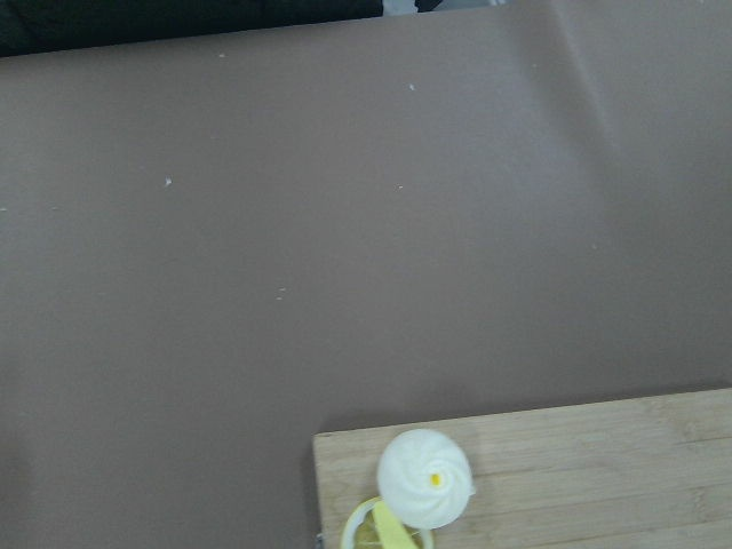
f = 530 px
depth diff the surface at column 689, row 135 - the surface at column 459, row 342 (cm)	7.2
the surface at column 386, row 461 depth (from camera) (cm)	32.8
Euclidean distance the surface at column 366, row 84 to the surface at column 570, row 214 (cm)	20.2
